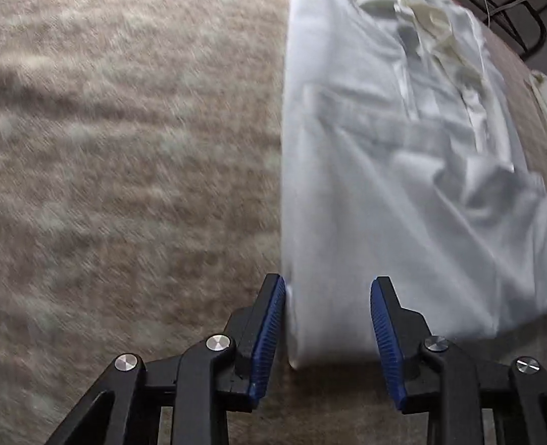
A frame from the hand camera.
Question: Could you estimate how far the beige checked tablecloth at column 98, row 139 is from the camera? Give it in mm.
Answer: 115 millimetres, roughly.

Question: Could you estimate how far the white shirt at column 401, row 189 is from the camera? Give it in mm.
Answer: 153 millimetres, roughly.

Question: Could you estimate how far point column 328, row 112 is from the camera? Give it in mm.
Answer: 141 millimetres, roughly.

